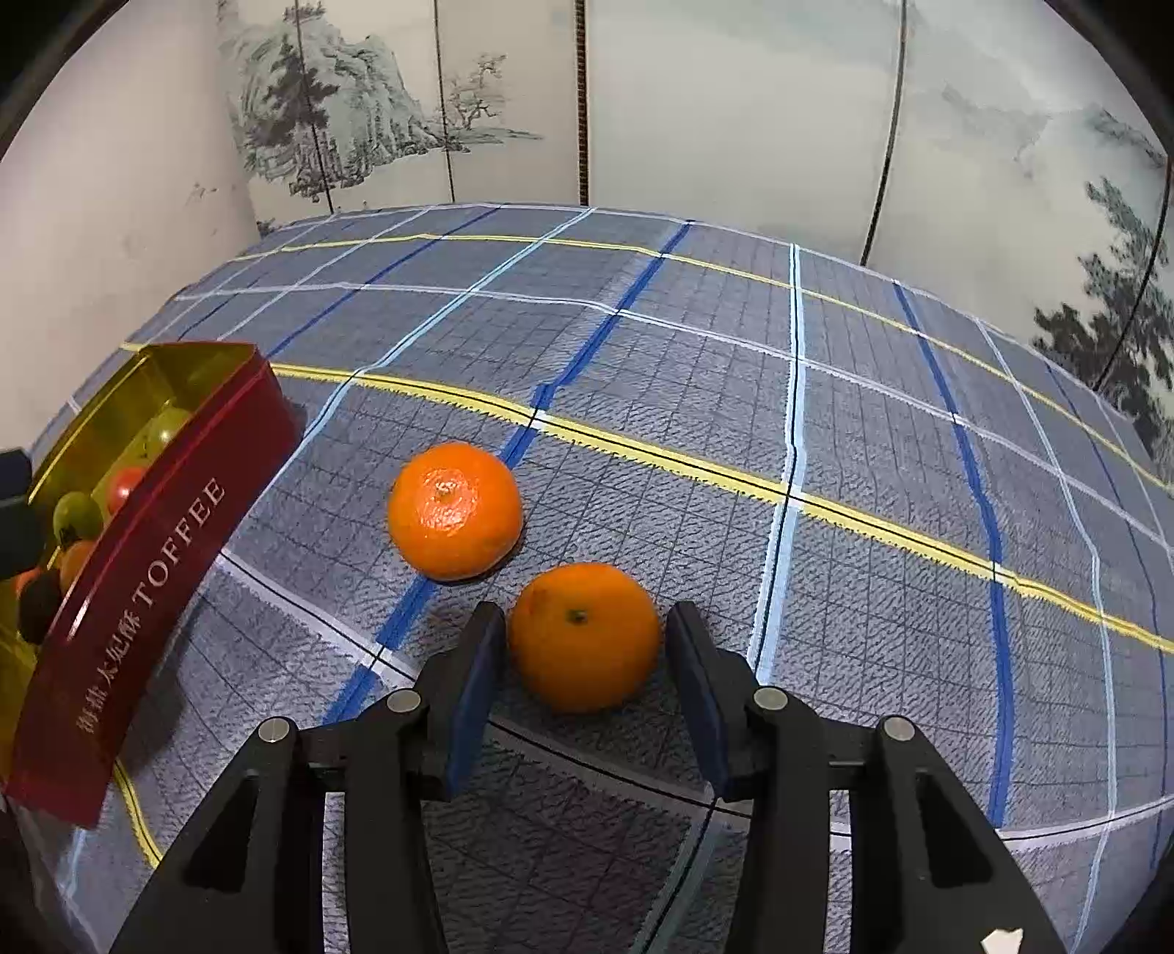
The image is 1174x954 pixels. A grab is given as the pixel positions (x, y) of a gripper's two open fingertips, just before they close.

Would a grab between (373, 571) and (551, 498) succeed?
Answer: Yes

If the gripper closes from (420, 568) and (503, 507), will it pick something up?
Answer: No

